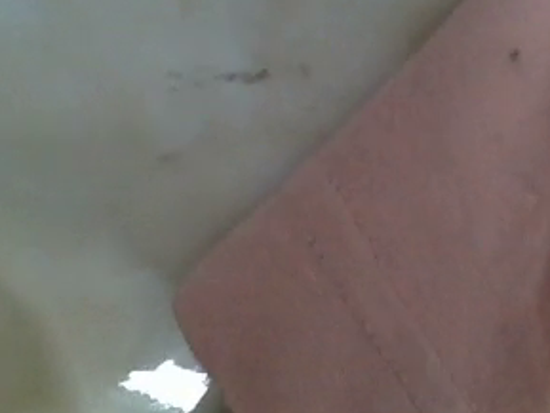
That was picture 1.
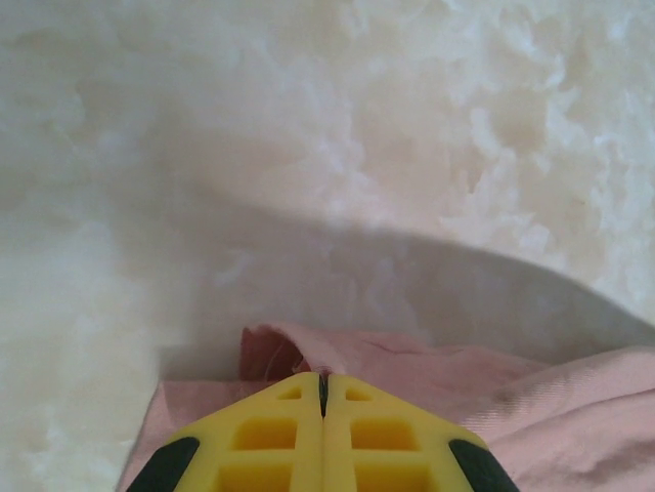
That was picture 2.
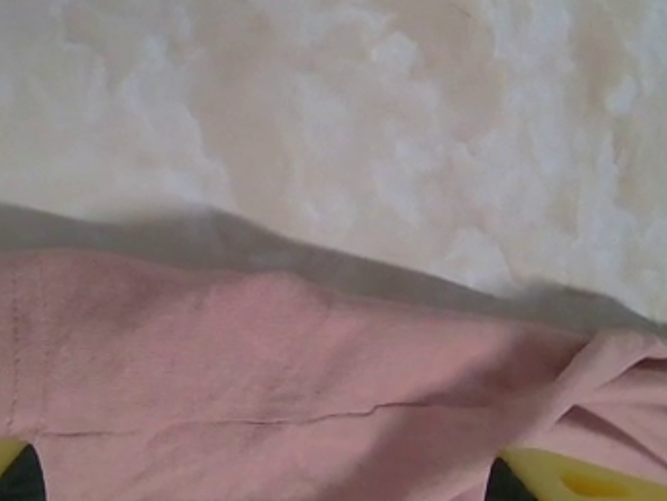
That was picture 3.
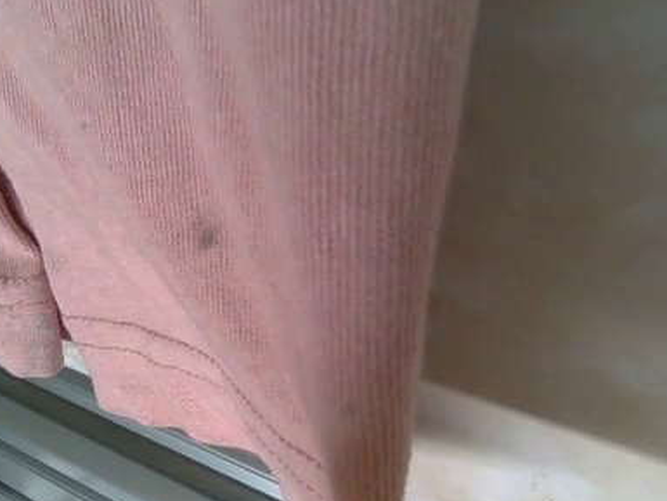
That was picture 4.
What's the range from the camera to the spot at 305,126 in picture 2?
16.2 cm

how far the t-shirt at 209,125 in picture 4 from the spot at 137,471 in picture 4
13.8 cm

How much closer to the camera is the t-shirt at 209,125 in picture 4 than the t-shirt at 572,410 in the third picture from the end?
9.8 cm

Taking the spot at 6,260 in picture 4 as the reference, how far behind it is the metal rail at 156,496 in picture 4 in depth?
3.6 cm

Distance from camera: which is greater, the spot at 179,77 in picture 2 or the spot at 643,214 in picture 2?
The spot at 643,214 in picture 2

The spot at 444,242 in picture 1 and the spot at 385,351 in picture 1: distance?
1.9 cm

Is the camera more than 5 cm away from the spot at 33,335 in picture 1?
Yes

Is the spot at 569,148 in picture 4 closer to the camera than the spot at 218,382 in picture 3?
Yes

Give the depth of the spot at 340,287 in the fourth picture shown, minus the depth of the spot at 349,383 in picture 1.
-3.3 cm

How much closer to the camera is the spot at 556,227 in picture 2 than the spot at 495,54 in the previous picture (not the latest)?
8.0 cm

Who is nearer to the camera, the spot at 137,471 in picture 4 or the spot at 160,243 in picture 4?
The spot at 160,243 in picture 4

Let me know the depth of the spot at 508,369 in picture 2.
19.0 cm

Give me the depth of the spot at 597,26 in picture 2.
22.5 cm

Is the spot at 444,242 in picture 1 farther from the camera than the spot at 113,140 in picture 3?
No

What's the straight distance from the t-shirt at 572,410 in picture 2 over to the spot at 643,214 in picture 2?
13.0 cm

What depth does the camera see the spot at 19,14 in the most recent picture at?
10.8 cm

